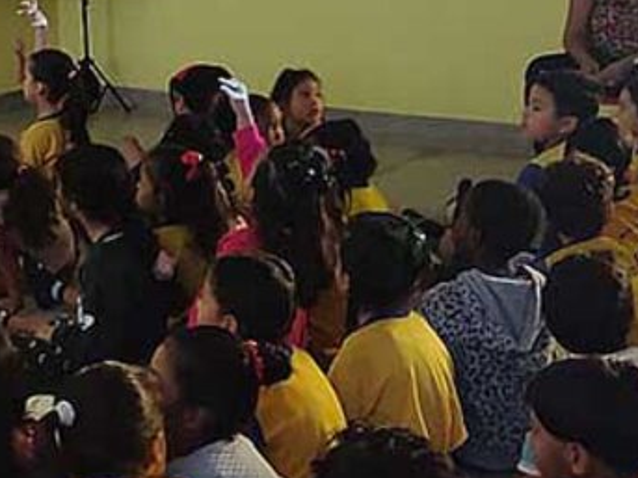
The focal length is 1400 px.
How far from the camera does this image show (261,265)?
7.82 ft

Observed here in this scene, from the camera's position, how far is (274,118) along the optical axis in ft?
13.9

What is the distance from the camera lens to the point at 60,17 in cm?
745

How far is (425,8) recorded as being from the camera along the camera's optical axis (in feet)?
21.1

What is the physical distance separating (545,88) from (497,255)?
1.25m

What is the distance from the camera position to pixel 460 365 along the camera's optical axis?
2816 mm

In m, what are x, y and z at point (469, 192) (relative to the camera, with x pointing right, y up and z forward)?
(0.31, 0.10, 2.92)

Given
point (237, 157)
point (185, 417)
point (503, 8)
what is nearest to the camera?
point (185, 417)

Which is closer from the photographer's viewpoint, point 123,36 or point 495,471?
point 495,471

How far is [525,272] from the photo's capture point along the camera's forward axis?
2.81 m

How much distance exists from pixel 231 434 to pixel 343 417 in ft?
1.29

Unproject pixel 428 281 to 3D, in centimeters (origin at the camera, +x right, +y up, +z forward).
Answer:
(23, -9, 307)

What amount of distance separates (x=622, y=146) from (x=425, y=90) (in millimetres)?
2902

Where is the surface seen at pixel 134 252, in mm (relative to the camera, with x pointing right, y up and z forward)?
(-389, -27, 2933)

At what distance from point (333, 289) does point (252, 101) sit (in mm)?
1357

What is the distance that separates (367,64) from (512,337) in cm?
400

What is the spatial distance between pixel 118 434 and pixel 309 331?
1.35 metres

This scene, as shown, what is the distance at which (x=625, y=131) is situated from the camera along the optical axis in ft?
13.9

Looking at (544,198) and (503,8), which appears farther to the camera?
(503,8)

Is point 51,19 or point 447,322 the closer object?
point 447,322

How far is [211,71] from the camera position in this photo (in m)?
4.35

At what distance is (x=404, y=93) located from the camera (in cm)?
659

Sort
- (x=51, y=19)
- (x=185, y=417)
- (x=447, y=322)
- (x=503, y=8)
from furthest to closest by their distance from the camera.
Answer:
(x=51, y=19) > (x=503, y=8) > (x=447, y=322) > (x=185, y=417)
